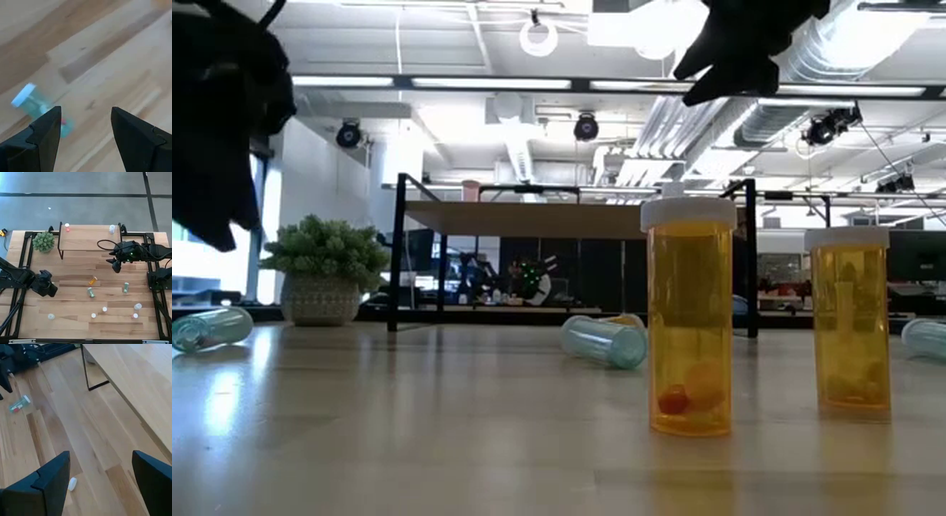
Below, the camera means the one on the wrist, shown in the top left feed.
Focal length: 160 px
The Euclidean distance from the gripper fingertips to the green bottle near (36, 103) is 8.8 cm.
